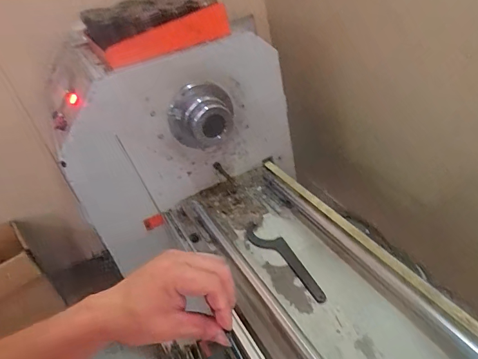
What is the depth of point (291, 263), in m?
0.949
